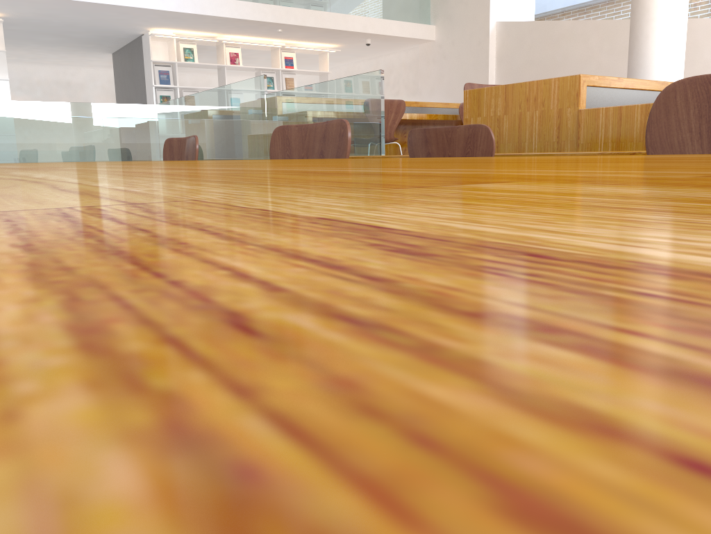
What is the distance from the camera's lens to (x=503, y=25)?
8.55m

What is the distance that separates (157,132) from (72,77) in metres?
10.2

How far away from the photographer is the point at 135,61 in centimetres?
910

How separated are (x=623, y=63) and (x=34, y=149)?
664cm

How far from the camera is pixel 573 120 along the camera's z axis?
9.34 feet

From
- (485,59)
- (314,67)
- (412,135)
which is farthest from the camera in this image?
(314,67)

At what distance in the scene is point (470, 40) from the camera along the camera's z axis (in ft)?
29.3

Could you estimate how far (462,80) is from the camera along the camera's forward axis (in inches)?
360

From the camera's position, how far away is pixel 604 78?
2.88 metres

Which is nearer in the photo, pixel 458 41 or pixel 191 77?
pixel 458 41

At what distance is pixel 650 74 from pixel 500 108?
8.29 ft

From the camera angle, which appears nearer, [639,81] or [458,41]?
[639,81]

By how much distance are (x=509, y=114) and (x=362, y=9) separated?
255 inches

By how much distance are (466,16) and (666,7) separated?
4.46 metres

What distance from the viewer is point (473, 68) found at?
8.95 m

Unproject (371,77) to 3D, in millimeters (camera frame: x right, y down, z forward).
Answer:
(96, -1162, 3781)

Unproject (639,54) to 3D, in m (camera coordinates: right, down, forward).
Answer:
(2.32, -1.73, 5.03)

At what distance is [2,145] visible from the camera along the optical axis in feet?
8.30

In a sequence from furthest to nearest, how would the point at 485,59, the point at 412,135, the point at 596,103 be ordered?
the point at 485,59 > the point at 596,103 > the point at 412,135

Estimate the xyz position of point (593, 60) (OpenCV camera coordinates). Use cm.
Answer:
(288, -249, 746)

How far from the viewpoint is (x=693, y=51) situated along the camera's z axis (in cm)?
647

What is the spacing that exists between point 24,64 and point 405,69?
684 cm

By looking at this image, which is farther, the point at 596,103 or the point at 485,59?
the point at 485,59
